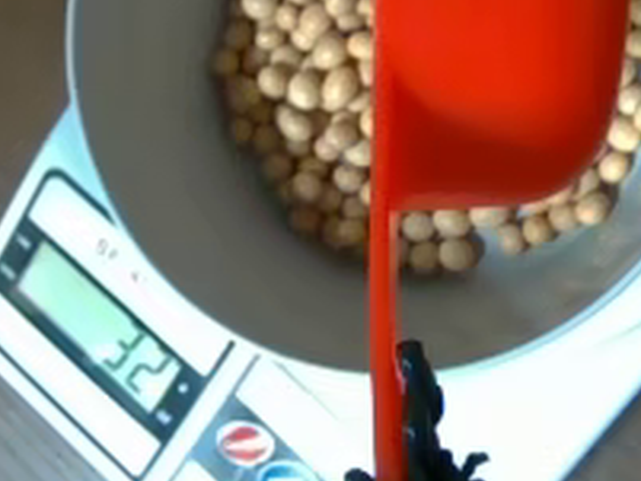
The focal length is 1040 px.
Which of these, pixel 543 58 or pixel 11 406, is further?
pixel 11 406

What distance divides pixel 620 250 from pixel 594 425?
0.199 feet

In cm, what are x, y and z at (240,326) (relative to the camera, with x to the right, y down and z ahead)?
(-1.4, 1.5, 18.7)

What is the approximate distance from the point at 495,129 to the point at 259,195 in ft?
0.349

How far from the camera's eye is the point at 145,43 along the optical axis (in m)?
0.205

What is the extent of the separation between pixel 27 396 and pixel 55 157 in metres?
0.067

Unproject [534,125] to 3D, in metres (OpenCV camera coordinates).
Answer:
(0.025, -0.013, 0.117)

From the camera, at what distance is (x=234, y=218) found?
210 mm

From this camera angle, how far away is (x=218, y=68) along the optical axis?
0.721 ft

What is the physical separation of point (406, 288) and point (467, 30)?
104 millimetres

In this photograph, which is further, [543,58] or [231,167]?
[231,167]

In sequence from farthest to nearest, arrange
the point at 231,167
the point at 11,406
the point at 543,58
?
1. the point at 11,406
2. the point at 231,167
3. the point at 543,58

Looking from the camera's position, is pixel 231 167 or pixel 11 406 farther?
pixel 11 406

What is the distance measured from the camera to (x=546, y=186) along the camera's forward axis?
0.125 metres

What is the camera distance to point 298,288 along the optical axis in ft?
0.665

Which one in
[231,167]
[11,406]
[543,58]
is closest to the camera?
[543,58]

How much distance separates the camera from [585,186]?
0.200 m

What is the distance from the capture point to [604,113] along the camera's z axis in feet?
0.396

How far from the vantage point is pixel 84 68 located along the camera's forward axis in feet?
0.640

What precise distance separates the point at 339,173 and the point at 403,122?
0.101 metres

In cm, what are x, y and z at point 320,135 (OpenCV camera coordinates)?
(0.0, -2.2, 21.8)

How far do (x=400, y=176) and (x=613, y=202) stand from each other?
0.093 meters

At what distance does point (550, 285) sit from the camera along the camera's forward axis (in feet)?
0.625
